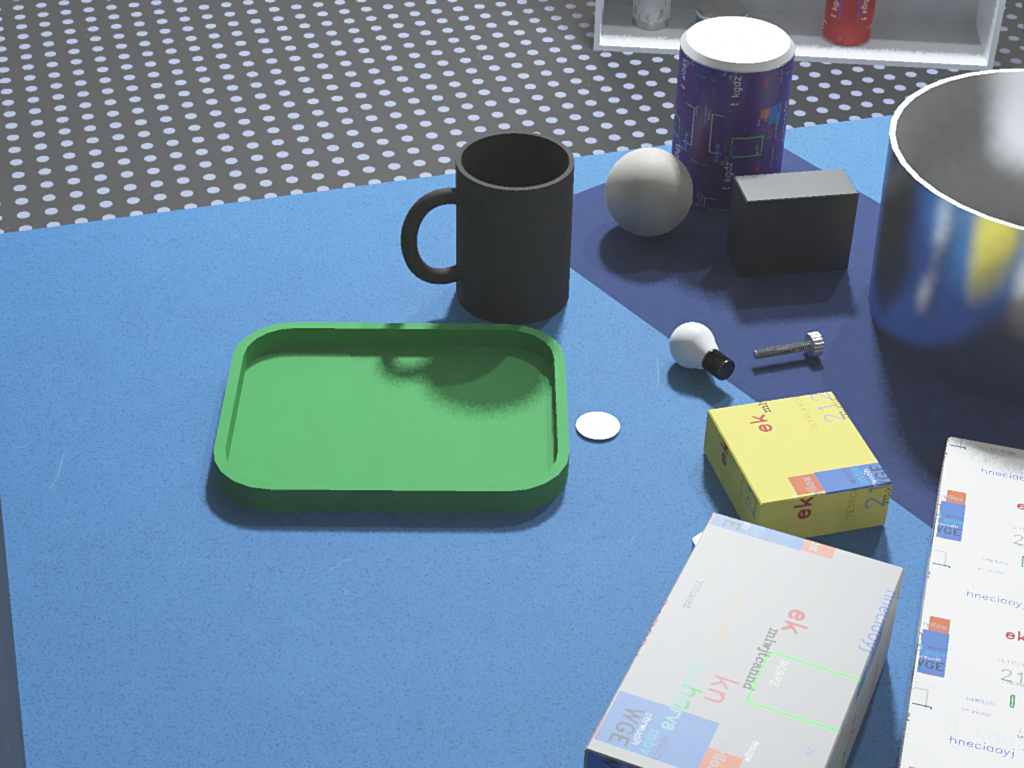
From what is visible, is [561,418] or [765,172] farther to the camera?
[765,172]

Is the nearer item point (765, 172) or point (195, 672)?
point (195, 672)

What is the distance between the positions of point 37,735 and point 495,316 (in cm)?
39.0

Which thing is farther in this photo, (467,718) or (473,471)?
(473,471)

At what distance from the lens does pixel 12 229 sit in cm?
244.8

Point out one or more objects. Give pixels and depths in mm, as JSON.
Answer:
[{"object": "box", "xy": [797, 466], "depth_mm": 925}, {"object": "bolt", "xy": [808, 345], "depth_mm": 1047}]

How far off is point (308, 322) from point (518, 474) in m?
0.17

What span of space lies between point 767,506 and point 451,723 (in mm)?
202

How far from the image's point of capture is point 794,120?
273.3cm

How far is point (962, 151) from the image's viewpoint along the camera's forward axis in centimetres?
112.8

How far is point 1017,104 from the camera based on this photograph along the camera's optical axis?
1.11 meters

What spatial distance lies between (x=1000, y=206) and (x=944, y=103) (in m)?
0.10

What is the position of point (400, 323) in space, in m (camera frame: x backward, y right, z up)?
(-1.048, -0.066, 0.036)

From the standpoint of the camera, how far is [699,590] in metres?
0.81

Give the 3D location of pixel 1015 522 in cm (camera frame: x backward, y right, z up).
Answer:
(-90.3, 25.6, -7.0)

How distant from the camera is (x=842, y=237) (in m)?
1.11

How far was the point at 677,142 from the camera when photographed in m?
1.17

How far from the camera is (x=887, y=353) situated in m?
1.06
